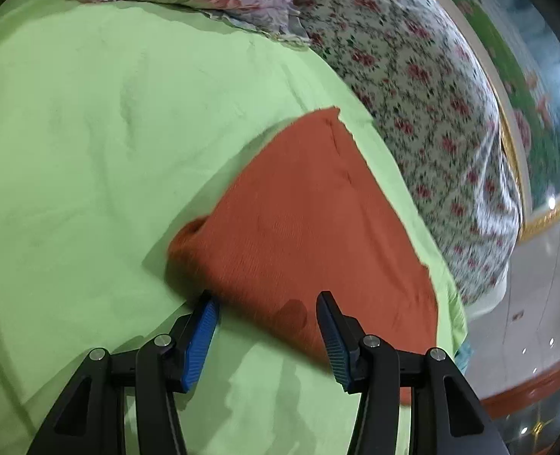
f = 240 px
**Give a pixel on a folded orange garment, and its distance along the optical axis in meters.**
[310, 223], 0.181 m

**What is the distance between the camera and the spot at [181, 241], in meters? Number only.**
0.115

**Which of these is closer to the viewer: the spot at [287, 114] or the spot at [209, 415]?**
spot at [209, 415]

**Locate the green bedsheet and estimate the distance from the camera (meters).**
[82, 150], 0.095 m

